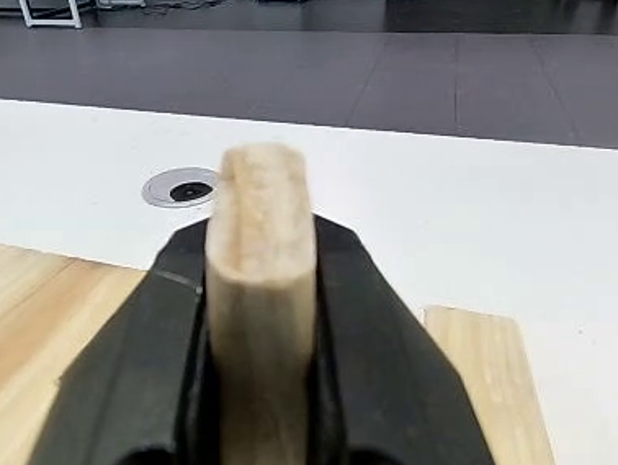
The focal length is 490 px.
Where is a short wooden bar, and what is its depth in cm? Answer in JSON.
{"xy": [259, 264], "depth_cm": 6.1}
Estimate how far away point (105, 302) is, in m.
0.190
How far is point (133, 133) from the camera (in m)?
0.414
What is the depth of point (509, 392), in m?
0.159
